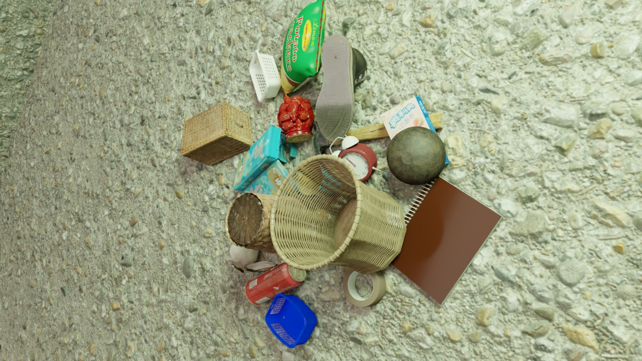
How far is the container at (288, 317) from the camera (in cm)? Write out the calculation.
Edge pixels: (270, 304), (310, 335)
Real size ≈ 11.9 cm
Size in the image = √((310 − 270)² + (335 − 304)²) = 51 px
Focal length ≈ 460 px
Distance = focal length × real size / size in the image = 460 × 11.9 / 51 = 107.3 cm
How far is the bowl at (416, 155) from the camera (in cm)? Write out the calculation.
Edge pixels: (386, 155), (446, 155)
Real size ≈ 12.0 cm
Size in the image = 446 − 386 = 60 px
Distance = focal length × real size / size in the image = 460 × 12.0 / 60 = 92.0 cm
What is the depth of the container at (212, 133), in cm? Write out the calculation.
Edge pixels: (181, 141), (253, 141)
Real size ≈ 20.7 cm
Size in the image = 253 − 181 = 72 px
Distance = focal length × real size / size in the image = 460 × 20.7 / 72 = 132.2 cm
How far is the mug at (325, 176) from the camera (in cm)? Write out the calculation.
Edge pixels: (295, 184), (342, 184)
Real size ≈ 11.2 cm
Size in the image = 342 − 295 = 47 px
Distance = focal length × real size / size in the image = 460 × 11.2 / 47 = 109.6 cm
